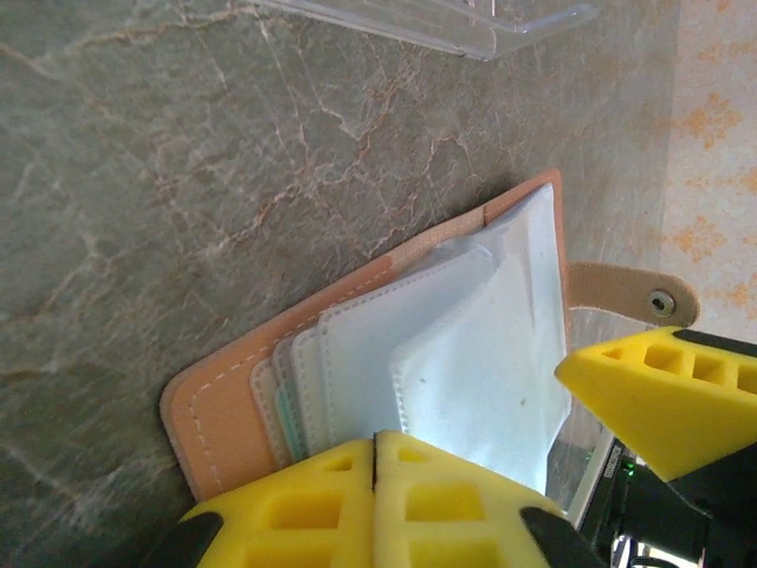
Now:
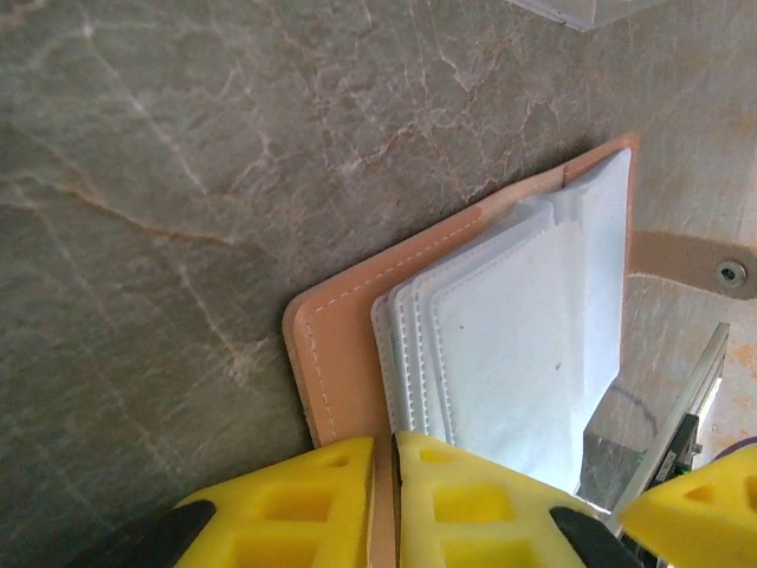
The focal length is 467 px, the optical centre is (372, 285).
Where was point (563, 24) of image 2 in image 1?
[463, 55]
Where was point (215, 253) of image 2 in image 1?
[31, 388]
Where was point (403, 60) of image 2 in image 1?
[273, 119]
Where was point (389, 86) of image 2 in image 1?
[258, 150]
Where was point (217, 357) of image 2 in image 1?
[48, 510]
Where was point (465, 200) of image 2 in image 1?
[367, 256]
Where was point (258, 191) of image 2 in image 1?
[87, 301]
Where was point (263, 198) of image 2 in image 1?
[95, 308]
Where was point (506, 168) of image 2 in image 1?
[413, 213]
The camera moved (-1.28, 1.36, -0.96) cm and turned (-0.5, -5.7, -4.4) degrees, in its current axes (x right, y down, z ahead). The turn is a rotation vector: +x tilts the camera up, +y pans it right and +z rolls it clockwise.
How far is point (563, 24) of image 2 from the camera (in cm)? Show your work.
Same point in image 1: (463, 55)
Lens distortion: small
Corrected for the turn = (463, 55) rotated by (0.5, 5.7, 4.4) degrees = (531, 53)
Disparity in x = 531 - 563 = -32 px
Pixels from centre = 531 - 372 = 159 px
Depth = (focal length * move right - pixels from centre * move ahead) / disparity = (467 * (-1.28) - 159 * (-0.96)) / (-32) = (-597.76 - (-152.64)) / (-32) = -445.12 / (-32) = 13.9 cm
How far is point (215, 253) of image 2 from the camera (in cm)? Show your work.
Same point in image 1: (31, 388)
Lens distortion: small
Corrected for the turn = (31, 388) rotated by (0.5, 5.7, 4.4) degrees = (92, 354)
Disparity in x = 92 - 215 = -123 px
Pixels from centre = 92 - 372 = -280 px
Depth = (focal length * move right - pixels from centre * move ahead) / disparity = (467 * (-1.28) - (-280) * (-0.96)) / (-123) = (-597.76 - 268.8) / (-123) = -866.56 / (-123) = 7.0 cm
